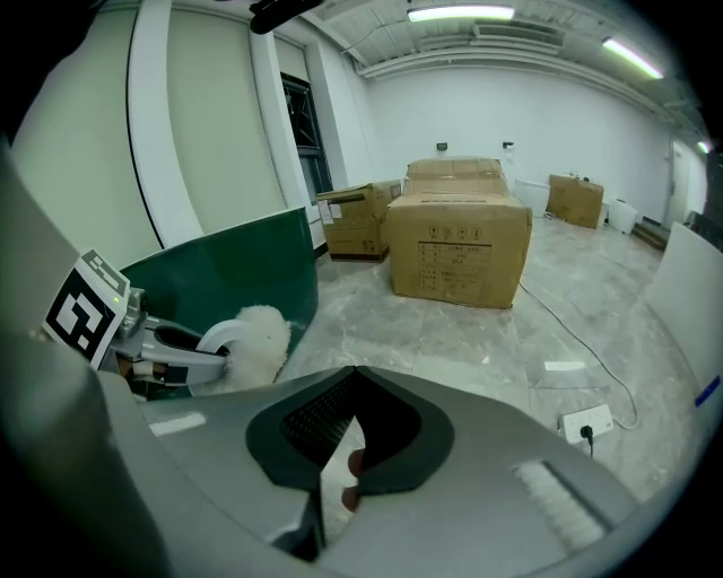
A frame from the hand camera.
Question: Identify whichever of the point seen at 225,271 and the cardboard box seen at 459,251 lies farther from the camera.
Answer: The cardboard box

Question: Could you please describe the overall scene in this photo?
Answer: A wide-angle view from a gripper shows an indoor room with white walls, a shiny grey floor and bright ceiling lights. Several brown cardboard boxes stand on the floor, and a cable runs to a white power strip on the right. On the left, a dark green panel stands behind a second device with a black-and-white marker and something white and fluffy at its end.

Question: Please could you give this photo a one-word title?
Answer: Storeroom

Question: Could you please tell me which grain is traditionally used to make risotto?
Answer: Short-grain rice, such as Arborio

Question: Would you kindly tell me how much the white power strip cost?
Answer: The photo can't show its price.

